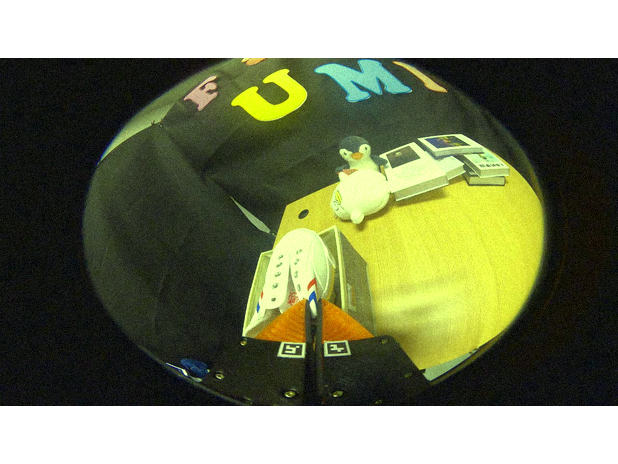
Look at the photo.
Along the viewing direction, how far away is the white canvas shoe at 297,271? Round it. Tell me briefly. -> About 0.16m.
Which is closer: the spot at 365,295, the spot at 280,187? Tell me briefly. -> It's the spot at 365,295.
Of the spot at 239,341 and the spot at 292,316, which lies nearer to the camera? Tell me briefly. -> The spot at 239,341 is closest.
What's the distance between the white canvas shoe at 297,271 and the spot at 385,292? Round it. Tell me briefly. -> It comes to 0.24m.
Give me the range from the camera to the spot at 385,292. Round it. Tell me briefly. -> 0.30m or so.
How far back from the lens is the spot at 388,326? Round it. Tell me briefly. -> It's 0.25m away.
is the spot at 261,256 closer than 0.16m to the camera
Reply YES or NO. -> NO.
